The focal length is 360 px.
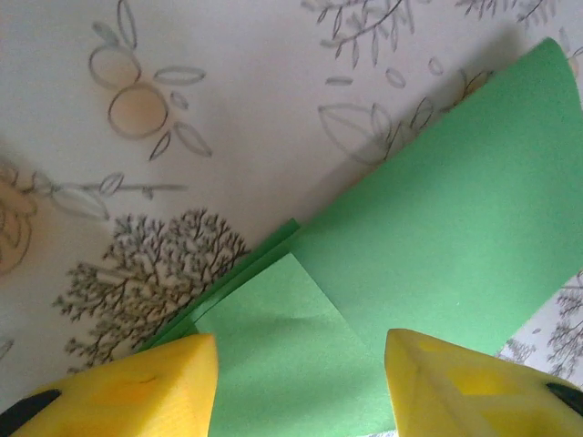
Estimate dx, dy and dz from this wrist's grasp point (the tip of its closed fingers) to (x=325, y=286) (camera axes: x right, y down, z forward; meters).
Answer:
(0.007, -0.015, 0.006)

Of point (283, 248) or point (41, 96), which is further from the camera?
point (283, 248)

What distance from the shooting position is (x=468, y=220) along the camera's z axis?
0.112m

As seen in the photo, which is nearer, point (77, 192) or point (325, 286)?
point (77, 192)

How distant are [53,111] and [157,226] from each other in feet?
0.106

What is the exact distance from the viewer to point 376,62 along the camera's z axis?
101 mm

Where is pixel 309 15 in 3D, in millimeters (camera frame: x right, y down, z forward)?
(4, -53, 91)

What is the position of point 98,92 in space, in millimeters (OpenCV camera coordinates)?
(-43, -28, 76)

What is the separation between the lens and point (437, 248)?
4.37 inches

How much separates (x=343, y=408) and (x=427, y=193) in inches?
2.88

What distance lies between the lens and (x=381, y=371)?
11.6cm

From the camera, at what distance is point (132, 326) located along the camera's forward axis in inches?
3.46

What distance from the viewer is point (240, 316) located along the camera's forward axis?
93 millimetres

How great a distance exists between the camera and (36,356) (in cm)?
8.1

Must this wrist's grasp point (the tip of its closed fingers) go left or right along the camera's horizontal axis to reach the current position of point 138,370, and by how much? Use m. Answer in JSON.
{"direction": "left", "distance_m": 0.034}

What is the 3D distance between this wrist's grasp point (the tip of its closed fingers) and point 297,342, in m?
0.008

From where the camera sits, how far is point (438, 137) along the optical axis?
0.335 feet

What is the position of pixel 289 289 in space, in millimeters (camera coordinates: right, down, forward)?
(-1, 19, 95)

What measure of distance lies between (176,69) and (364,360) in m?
0.098

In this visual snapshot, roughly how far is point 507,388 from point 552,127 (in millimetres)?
89

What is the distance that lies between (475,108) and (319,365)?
0.089m

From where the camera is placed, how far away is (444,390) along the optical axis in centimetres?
6.2

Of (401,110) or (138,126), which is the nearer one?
(138,126)

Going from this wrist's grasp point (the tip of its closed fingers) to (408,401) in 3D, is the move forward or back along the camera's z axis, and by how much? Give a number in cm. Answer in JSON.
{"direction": "back", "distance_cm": 1.7}

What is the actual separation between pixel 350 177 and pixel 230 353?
6.0cm
